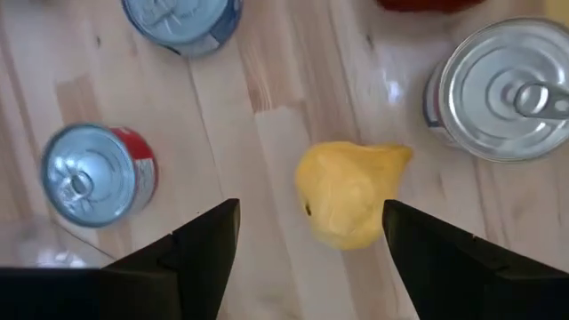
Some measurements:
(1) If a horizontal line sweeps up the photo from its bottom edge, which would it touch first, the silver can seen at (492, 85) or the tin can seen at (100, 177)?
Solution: The tin can
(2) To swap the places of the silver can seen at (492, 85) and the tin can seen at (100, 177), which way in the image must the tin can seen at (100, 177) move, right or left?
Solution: Right
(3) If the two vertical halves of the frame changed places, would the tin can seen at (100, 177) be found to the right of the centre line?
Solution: Yes
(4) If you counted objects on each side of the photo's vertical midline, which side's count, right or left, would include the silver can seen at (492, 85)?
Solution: Right
